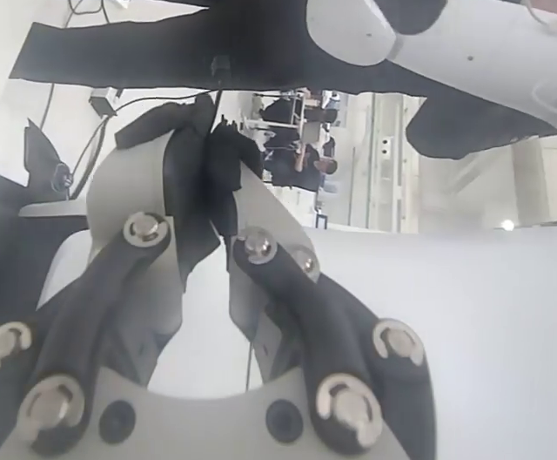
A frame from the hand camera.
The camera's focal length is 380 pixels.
(1) What distance separates the spot at pixel (17, 149) from the camera in metres? Return JSON.
Solution: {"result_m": 0.667}
(2) Looking at this photo, is the spot at pixel (91, 122) farther from the camera than the spot at pixel (109, 174)? Return JSON.
Solution: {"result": true}
(3) Need to know the nearer one: the spot at pixel (265, 321) or the spot at pixel (171, 34). Return JSON.
Solution: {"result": "spot at pixel (265, 321)"}
(4) please estimate depth for the spot at pixel (250, 284)
Answer in metres. Return JSON.
Solution: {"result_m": 0.090}
(5) How far away does the spot at pixel (282, 257) sit from the point where this was shot in metres? Return JSON.
Solution: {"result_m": 0.093}
